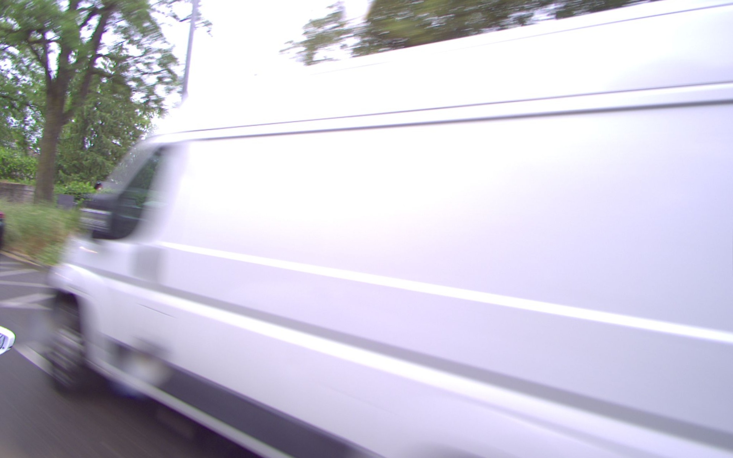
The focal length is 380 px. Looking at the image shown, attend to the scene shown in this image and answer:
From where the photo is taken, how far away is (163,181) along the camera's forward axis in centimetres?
247

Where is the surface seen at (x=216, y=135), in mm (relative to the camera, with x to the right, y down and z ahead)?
(-942, -619, 2339)

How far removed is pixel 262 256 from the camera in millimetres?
1997

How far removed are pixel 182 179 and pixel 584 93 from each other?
2258 mm

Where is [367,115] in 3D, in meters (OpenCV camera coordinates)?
(0.00, -0.56, 1.78)

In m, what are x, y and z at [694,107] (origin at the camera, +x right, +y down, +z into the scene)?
(0.93, -0.36, 1.08)

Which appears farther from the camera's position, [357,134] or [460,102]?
[357,134]

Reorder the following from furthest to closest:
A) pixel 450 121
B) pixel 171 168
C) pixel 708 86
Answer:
pixel 171 168 > pixel 450 121 > pixel 708 86

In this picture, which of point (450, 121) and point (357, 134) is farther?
point (357, 134)

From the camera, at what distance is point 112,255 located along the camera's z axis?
9.00 feet

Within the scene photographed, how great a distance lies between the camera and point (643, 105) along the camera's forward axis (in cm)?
113

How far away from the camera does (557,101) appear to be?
4.03 feet

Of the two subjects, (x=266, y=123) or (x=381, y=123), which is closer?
(x=381, y=123)

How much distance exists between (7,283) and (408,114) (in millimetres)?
8036

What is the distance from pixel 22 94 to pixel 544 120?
27.3 m

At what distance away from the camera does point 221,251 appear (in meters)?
2.15

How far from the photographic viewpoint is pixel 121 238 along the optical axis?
2.77 metres

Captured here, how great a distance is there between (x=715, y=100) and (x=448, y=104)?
0.81 metres

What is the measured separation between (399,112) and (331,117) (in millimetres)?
418

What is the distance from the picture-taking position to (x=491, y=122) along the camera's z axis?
1.36 m

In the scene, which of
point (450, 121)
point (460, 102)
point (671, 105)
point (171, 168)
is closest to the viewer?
point (671, 105)

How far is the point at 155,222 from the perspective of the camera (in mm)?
2465

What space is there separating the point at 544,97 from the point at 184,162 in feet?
7.11
